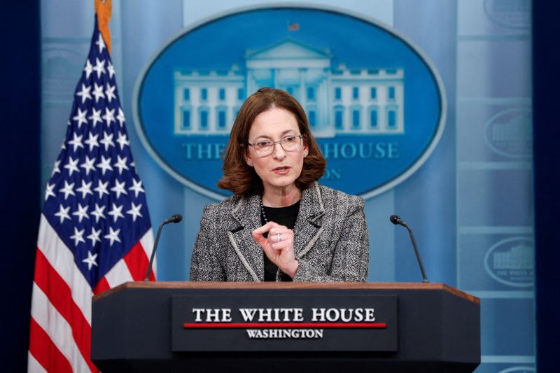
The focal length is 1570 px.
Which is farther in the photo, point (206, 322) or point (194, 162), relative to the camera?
point (194, 162)

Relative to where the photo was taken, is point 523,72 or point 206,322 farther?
point 523,72

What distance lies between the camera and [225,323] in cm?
375

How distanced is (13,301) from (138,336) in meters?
4.27

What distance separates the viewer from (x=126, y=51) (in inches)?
341

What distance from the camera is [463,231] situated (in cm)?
850

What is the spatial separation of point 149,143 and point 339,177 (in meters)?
1.05

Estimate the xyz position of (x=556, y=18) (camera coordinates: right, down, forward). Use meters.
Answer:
(1.43, -0.87, 8.13)

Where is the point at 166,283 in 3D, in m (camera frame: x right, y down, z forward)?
(-0.28, 0.24, 3.84)

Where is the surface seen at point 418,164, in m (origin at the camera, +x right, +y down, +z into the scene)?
(0.74, -0.12, 8.41)

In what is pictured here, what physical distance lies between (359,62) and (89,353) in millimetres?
2221

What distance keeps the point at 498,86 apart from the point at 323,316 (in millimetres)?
5036

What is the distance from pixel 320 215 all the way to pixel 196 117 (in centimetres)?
358

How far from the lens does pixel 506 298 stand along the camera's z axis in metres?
8.47

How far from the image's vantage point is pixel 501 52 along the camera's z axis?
8.59m

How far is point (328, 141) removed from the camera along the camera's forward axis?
852 centimetres

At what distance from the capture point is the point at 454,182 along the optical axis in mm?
8539

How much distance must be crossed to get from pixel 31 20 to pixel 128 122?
2.49ft

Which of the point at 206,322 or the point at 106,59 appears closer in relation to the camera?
the point at 206,322

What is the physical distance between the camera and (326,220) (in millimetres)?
5062

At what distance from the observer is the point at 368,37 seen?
28.1ft
